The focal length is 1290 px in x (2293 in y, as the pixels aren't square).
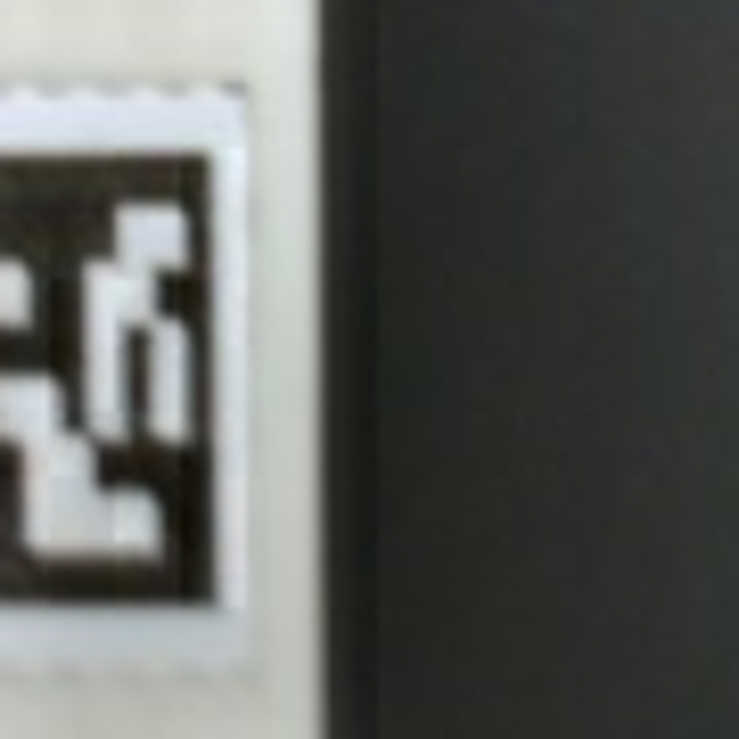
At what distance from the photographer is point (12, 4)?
0.10 meters

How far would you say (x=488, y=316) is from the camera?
135 mm

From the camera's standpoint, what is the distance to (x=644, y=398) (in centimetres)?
13.6

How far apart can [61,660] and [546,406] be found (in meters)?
0.06

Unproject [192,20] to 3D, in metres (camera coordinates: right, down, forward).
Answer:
(-0.014, -0.015, 0.099)

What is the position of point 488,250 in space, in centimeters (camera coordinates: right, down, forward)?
(1.2, -0.7, 13.4)

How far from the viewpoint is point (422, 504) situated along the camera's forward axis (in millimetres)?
135

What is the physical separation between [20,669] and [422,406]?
0.05 m

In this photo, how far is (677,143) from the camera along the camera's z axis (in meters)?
0.14

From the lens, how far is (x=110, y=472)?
0.329 ft

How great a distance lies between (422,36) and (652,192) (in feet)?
0.08

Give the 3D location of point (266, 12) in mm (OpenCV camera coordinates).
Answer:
(-8, -15, 99)

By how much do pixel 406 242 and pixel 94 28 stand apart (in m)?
0.04

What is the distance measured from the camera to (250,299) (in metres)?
0.10

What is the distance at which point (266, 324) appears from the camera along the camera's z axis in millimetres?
100

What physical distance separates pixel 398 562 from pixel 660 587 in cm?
2.7

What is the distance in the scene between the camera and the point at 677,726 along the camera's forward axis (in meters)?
0.14

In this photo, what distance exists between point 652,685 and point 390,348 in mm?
33
